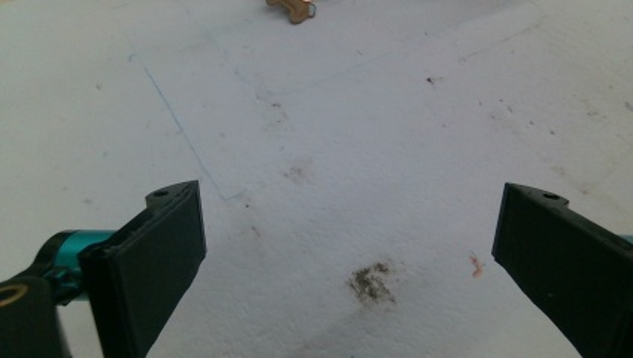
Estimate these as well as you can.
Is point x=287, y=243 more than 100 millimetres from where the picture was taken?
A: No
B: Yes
B
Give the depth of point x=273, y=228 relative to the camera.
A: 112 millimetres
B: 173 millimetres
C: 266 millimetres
B
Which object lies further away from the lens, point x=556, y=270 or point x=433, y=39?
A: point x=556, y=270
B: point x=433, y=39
B
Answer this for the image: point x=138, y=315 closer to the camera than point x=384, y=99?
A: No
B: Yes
B
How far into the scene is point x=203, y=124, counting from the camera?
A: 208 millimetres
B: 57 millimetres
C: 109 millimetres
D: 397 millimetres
A
